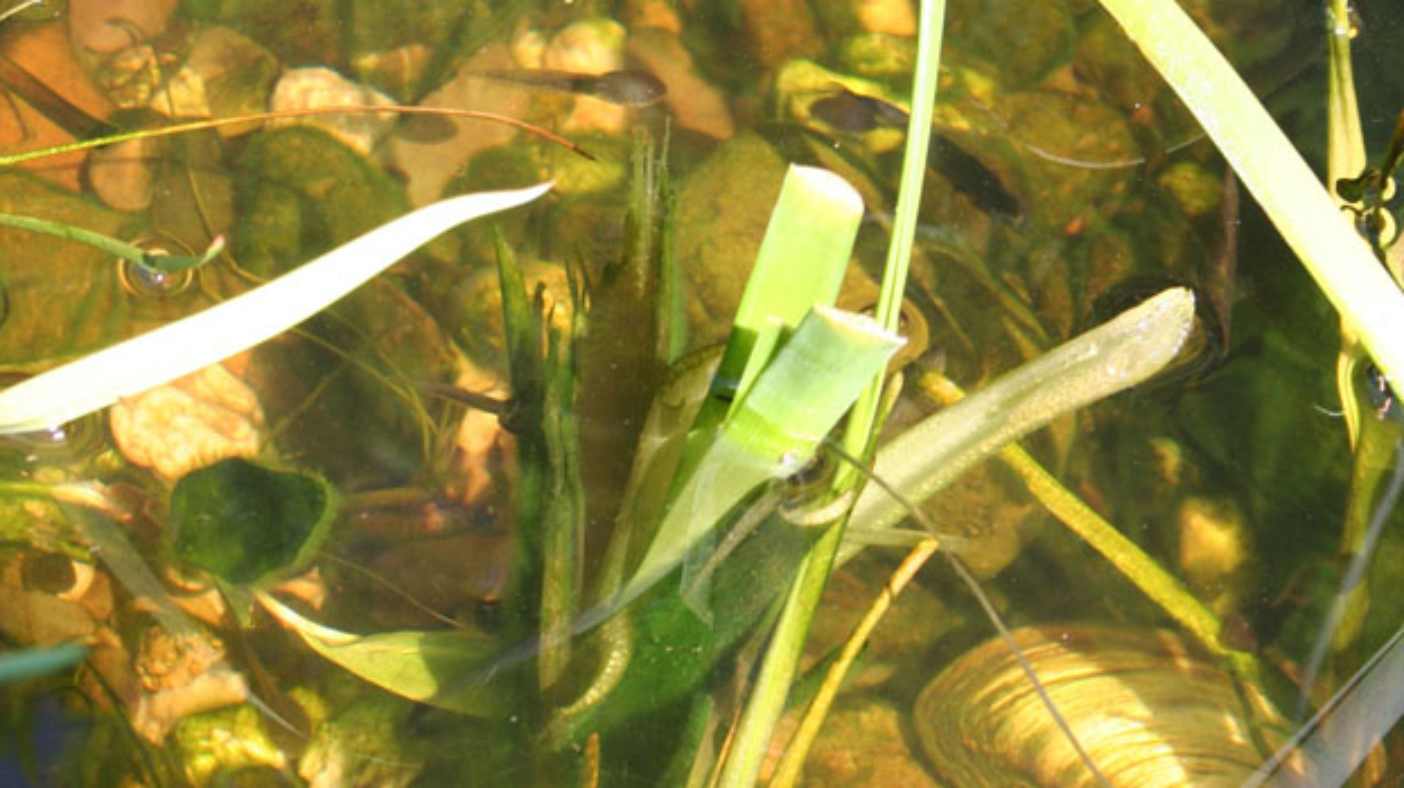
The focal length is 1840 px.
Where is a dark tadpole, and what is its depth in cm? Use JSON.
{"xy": [940, 147], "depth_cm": 49.9}
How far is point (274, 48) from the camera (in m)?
0.49
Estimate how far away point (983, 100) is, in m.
0.51
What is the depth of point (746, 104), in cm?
49.4
